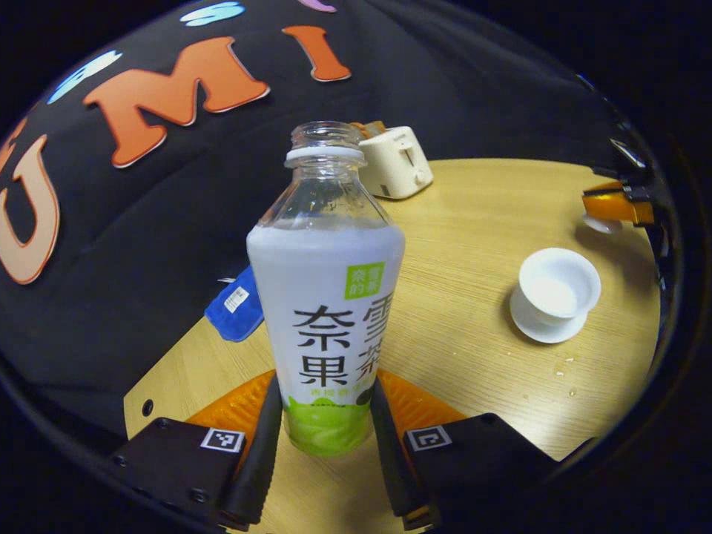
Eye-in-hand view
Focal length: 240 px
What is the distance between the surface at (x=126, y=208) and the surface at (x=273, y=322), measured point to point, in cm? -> I get 42.4 cm.
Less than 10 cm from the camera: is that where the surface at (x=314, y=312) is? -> yes
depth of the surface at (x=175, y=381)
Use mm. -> The camera is 213 mm from the surface at (x=175, y=381).
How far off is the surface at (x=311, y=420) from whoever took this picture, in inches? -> Looks like 3.9 in.
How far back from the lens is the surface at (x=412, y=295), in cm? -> The surface at (x=412, y=295) sits about 21.1 cm away.
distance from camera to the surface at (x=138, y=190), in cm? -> Its depth is about 26.4 cm.
